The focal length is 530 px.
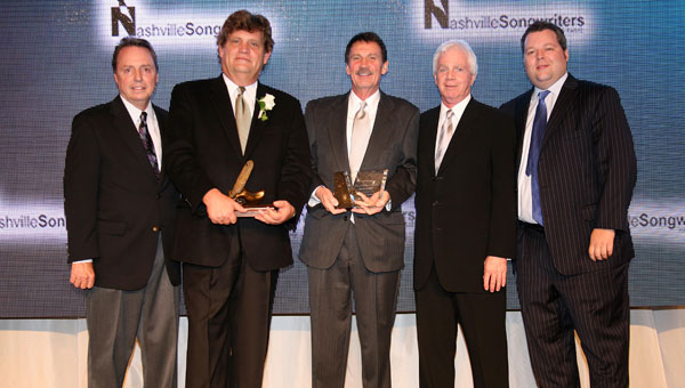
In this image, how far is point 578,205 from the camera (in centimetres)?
276

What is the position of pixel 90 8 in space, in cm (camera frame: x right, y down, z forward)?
(-177, -130, 374)

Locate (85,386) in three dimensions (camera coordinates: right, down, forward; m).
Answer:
(-1.81, 1.35, 3.75)

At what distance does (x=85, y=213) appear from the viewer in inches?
107

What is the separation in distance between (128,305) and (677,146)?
3615mm

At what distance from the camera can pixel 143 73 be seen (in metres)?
2.92

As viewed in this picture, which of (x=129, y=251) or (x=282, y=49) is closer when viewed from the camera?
(x=129, y=251)

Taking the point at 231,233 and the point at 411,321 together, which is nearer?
the point at 231,233

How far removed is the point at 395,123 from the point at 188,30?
1755mm

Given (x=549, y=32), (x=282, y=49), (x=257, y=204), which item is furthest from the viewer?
(x=282, y=49)

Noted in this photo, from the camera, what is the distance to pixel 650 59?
3654 mm

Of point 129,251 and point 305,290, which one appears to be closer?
point 129,251

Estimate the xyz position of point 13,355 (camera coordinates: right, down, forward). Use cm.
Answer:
(-234, 115, 379)

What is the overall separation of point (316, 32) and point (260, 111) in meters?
1.30

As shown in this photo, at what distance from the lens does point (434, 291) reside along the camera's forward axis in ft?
9.19

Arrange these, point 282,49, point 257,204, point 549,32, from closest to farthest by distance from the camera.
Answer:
point 257,204
point 549,32
point 282,49

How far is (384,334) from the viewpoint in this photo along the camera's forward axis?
2.83m

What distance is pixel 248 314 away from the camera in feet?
8.29

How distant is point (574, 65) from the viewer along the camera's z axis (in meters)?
3.69

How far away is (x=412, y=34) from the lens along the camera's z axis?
369 cm

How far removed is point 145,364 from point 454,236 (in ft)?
5.95

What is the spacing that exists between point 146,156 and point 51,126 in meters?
1.36

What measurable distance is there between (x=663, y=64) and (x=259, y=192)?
9.77 ft
